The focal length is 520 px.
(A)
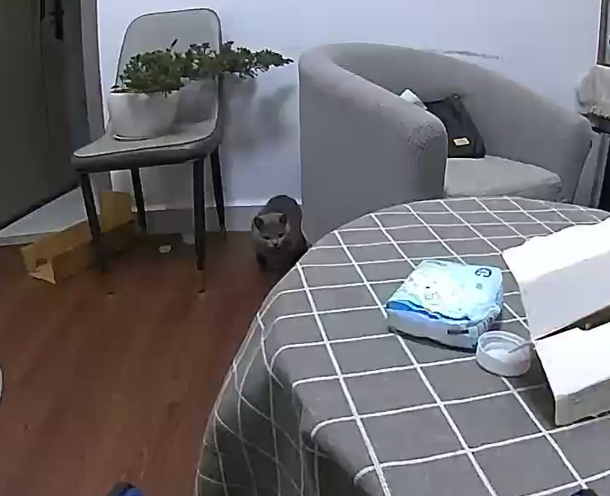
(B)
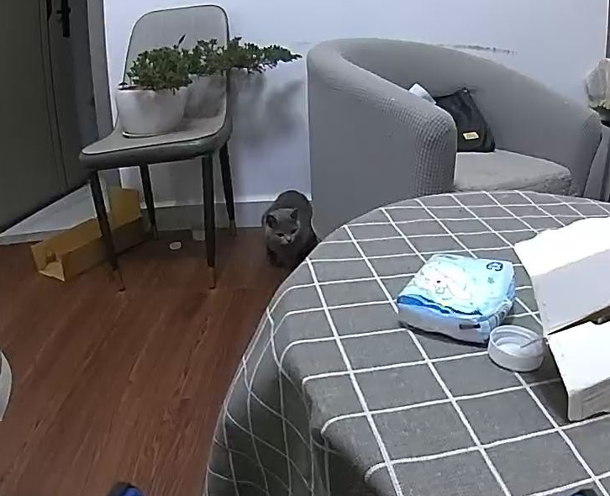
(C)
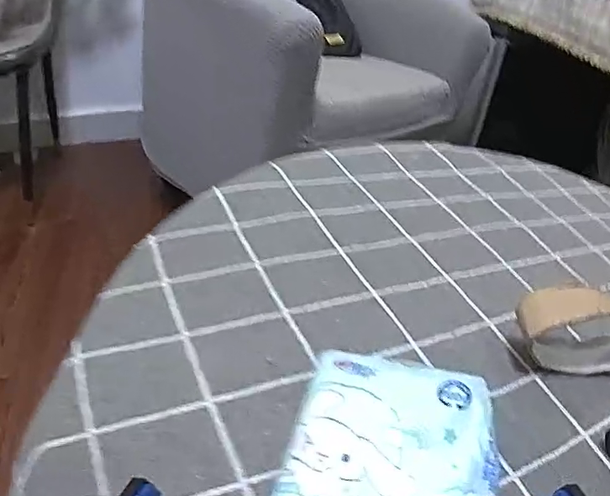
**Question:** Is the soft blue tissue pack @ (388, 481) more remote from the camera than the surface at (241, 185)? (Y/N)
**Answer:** N

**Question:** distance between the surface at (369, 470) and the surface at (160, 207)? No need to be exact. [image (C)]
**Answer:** About 1.18 meters, straight-line.

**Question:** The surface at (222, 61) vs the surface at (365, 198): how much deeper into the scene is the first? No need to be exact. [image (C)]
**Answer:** Something like 0.56 meters.

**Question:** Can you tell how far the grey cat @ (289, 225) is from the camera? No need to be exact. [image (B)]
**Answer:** Around 1.53 meters.

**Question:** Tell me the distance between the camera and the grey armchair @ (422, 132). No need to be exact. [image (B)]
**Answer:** Around 0.96 meters.

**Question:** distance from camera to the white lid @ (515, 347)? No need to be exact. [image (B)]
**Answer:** Approximately 0.25 meters.

